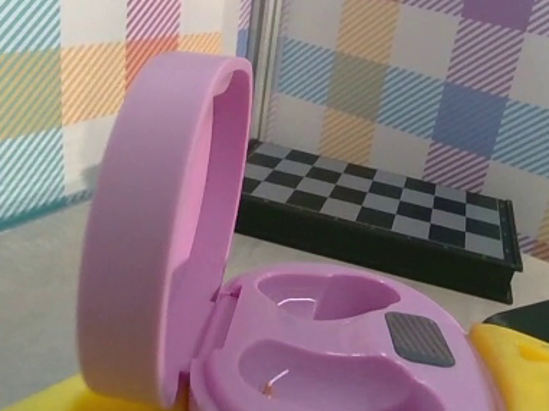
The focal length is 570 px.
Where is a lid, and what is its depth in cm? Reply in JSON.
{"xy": [172, 170], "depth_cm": 5.5}
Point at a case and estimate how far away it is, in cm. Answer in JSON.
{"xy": [326, 379], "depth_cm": 7.2}
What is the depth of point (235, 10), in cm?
83.4
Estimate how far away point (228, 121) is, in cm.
9.6
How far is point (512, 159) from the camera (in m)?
0.761
